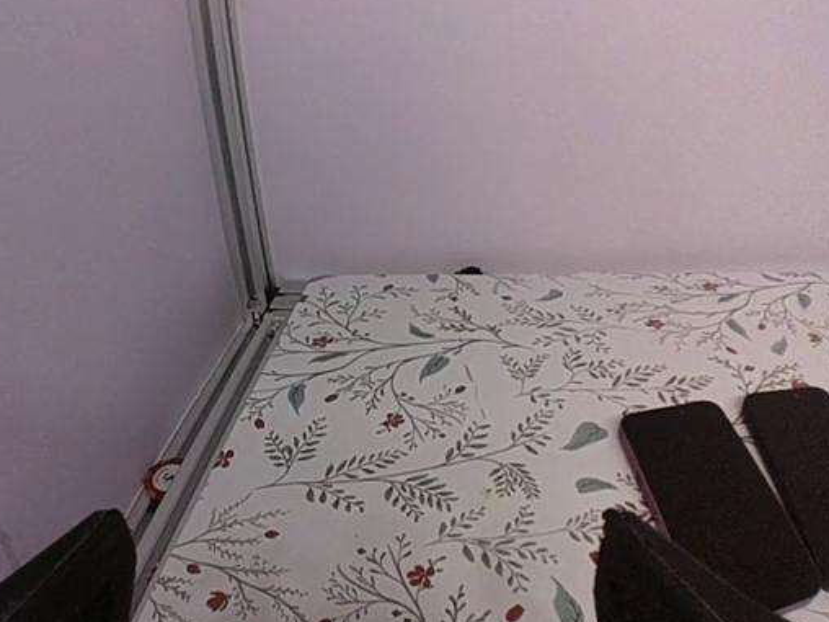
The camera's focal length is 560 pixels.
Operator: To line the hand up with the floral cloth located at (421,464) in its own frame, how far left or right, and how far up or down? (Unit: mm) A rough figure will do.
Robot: 34 to the right / 141 down
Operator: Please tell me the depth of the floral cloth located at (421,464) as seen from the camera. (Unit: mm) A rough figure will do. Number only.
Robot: 299
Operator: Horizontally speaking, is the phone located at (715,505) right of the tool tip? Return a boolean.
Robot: True
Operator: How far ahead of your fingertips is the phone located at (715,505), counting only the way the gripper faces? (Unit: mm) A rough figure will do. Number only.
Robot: 91
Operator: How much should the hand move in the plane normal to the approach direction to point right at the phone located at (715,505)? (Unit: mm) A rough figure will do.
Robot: 180 to the right / 119 down
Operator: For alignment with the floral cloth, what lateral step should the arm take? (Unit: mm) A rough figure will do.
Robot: 34 to the right
